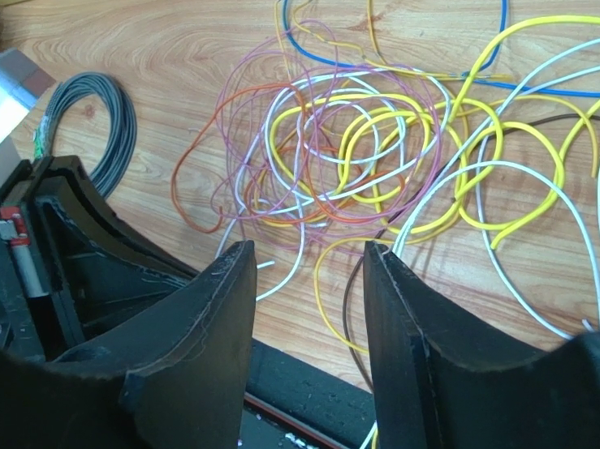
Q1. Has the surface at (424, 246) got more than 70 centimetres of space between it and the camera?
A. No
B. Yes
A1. A

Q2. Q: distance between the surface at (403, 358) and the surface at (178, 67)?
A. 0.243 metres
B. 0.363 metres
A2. B

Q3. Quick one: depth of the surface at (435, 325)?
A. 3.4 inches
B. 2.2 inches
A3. A

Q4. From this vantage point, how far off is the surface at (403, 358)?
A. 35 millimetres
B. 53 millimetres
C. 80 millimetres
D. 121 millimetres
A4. C

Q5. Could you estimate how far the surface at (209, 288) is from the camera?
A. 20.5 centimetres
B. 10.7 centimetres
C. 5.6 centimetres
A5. B

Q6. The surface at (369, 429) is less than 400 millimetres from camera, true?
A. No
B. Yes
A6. B

